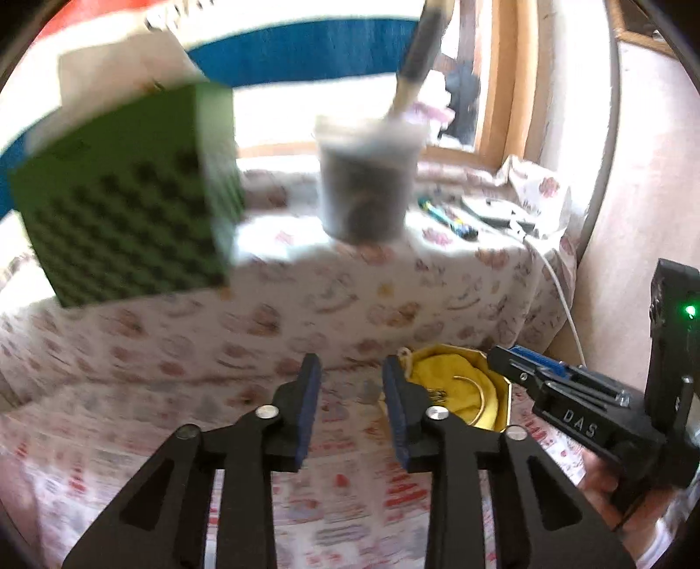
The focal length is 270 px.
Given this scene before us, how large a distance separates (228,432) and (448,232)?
24.5 cm

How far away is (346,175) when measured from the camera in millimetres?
183

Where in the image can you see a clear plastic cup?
(368, 188)

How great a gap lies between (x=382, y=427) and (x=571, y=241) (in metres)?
0.332

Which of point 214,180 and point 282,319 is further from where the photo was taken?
point 282,319

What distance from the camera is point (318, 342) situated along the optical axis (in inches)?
9.92

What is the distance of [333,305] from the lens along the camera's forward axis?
0.228m

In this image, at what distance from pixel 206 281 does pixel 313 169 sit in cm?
16.7

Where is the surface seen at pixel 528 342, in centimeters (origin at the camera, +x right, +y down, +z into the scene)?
(29.2, 8.1, 35.9)

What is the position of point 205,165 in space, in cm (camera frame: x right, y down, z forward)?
(-7.6, -6.8, 11.7)

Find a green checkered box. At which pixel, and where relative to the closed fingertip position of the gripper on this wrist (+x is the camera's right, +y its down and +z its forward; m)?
[127,197], offset (-0.124, -0.088, -0.024)

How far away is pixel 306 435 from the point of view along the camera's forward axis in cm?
7.7

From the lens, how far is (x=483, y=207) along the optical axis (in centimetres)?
27.4

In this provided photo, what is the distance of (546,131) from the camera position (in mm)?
261

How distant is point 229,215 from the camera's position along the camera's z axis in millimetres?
184

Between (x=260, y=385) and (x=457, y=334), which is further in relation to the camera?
(x=457, y=334)

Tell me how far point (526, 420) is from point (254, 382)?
0.314 m

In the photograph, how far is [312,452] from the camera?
0.210 metres

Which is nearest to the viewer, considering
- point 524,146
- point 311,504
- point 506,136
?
point 311,504
